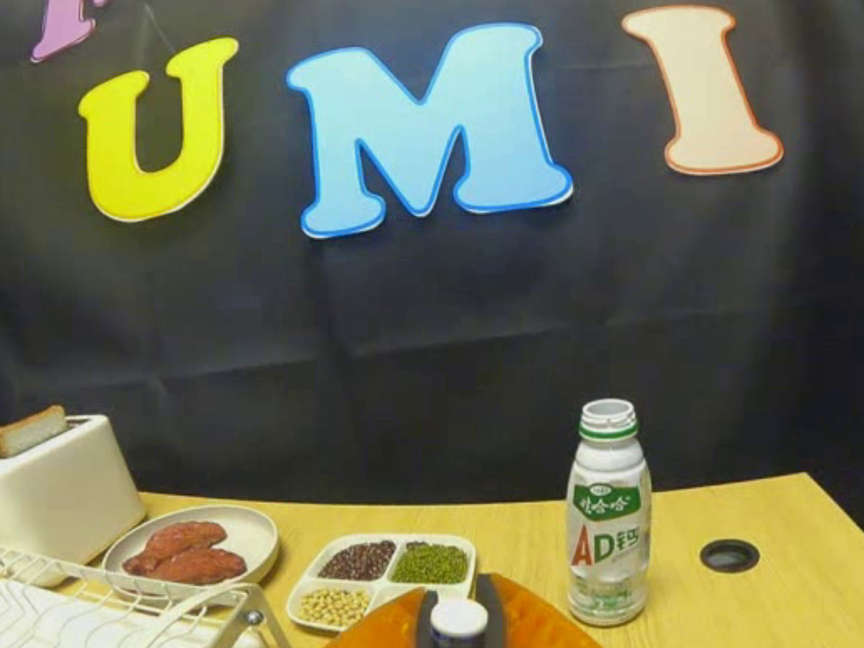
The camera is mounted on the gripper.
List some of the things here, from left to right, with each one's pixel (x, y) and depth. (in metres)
yellow letter U: [119, 188]; 0.649 m
reddish-brown food: [166, 543]; 0.510 m
reddish-brown food: [195, 565]; 0.465 m
round plate: [252, 534]; 0.551 m
blue letter M: [481, 91]; 0.595 m
white plastic bottle: [608, 486]; 0.331 m

